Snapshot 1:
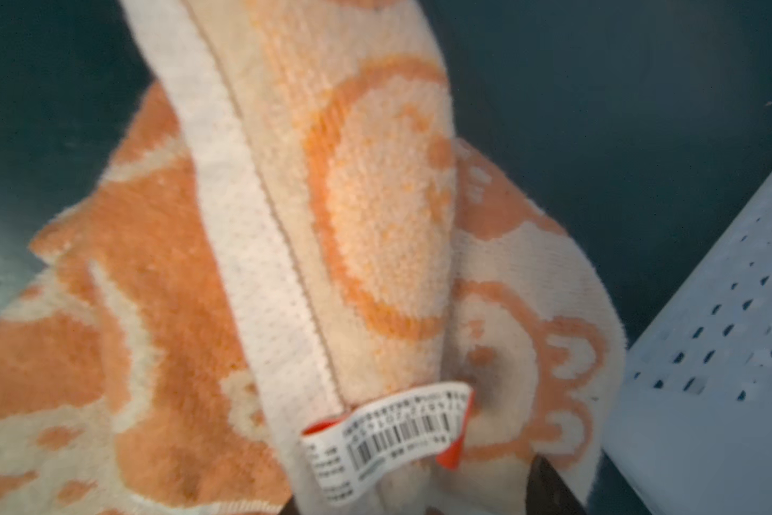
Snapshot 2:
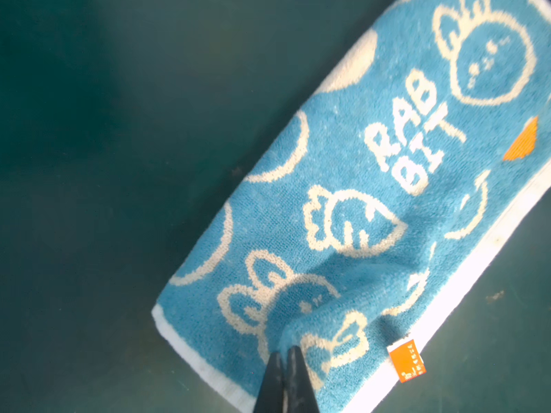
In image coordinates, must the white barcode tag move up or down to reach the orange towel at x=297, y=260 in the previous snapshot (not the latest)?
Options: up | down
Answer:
up
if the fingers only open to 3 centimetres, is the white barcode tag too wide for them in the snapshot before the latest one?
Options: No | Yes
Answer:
No
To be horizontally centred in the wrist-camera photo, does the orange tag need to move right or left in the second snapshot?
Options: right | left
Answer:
left
